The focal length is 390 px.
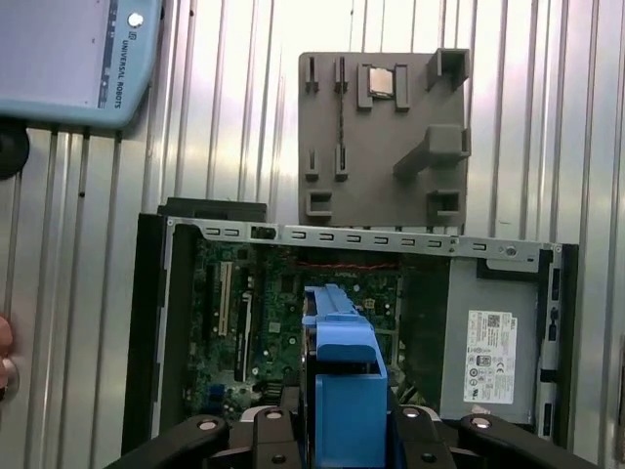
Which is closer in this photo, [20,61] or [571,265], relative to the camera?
[571,265]

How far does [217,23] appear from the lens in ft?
1.61

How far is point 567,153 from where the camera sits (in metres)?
0.50

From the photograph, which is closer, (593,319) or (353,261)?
(353,261)

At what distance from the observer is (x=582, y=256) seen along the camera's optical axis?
1.619 ft

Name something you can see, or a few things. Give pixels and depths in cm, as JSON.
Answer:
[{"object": "blue carrier", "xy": [342, 381], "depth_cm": 11.5}, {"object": "motherboard", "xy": [254, 314], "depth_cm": 40.6}]

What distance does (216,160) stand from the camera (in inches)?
19.18

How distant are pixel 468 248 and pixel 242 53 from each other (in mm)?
370

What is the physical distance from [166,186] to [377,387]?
43.5cm

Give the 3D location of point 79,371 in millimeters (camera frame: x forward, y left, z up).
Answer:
(477, 287, -165)

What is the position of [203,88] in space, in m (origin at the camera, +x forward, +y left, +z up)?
(0.489, 0.135, 0.191)

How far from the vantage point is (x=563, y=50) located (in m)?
0.50

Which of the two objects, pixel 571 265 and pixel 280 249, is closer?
pixel 571 265

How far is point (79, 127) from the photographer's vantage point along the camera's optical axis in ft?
1.59

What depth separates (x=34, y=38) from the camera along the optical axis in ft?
1.49

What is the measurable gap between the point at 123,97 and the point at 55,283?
0.804ft

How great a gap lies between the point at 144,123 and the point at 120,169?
0.07 metres

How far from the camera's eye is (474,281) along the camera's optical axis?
328 millimetres
